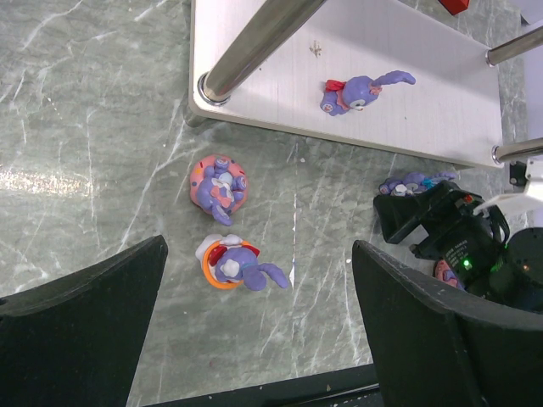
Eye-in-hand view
Operator: How far does the marble tabletop near column 42, row 180 lie from the point of view of this shot? (in meters) Reply in plain English.
Robot: 0.276 metres from the camera.
Operator: Which of the surface at column 66, row 354 and the surface at column 55, row 267 is at the front, depth-wise? Reply in plain English.
Robot: Looks like the surface at column 66, row 354.
Operator: Camera-to-surface at column 321, row 232 range? (in meters) Reply in plain English.
Robot: Somewhere near 0.413 metres.
Operator: Find the distance between the surface at column 179, row 36 and the camera. (in meters) Reply in plain English.
Robot: I'd estimate 0.345 metres.
Operator: Say which is nearer to the lens: the surface at column 113, row 209 or the surface at column 296, row 370. Reply in plain English.
Robot: The surface at column 113, row 209 is closest.
Operator: How far away does the surface at column 474, row 290 sit from the point where this was shot? (in meters) Reply in plain English.
Robot: Depth: 0.338 metres.
